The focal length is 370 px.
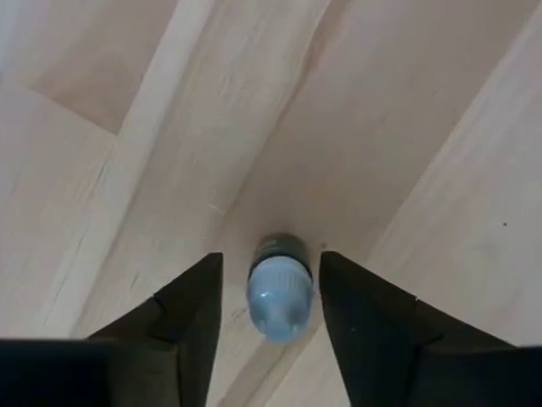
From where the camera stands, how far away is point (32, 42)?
0.372ft

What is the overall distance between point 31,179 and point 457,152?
0.141 metres

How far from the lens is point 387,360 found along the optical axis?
6.9 centimetres

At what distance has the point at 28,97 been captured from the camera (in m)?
0.116

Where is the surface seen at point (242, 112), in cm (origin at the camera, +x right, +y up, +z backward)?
(-0.9, 2.9, -11.6)

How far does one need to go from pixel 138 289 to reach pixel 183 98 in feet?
0.224

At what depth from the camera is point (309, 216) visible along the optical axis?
121 mm

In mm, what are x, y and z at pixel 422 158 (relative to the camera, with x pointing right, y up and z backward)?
(47, 14, -117)

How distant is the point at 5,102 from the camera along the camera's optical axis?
0.383 ft

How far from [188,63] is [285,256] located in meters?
0.067

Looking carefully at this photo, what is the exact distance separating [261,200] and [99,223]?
0.057 m

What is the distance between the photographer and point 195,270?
88mm

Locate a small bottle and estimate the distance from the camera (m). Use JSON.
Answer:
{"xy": [279, 296], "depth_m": 0.094}

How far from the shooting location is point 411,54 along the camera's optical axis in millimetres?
112

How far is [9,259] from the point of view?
126mm
